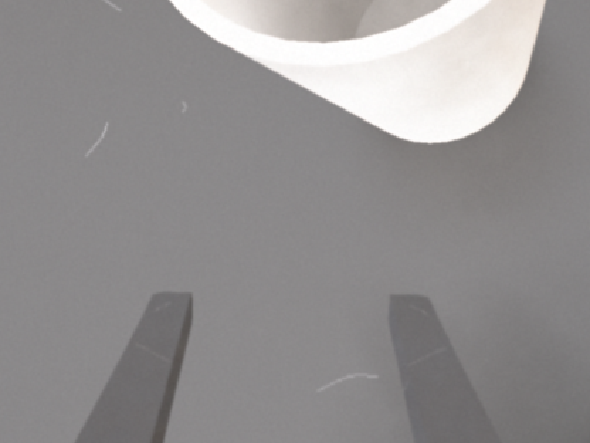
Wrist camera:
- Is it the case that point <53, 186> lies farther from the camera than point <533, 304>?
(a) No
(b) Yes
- (b) Yes
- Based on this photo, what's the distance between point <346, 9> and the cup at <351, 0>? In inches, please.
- 0.1 in
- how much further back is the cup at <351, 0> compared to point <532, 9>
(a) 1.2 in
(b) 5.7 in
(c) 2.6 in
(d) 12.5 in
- (c) 2.6 in
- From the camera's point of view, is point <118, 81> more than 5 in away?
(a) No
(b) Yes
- (b) Yes
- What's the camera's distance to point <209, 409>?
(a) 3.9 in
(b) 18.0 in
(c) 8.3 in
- (c) 8.3 in
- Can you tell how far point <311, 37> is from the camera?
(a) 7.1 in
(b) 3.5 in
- (a) 7.1 in
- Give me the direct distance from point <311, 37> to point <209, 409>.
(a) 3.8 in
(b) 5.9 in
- (a) 3.8 in
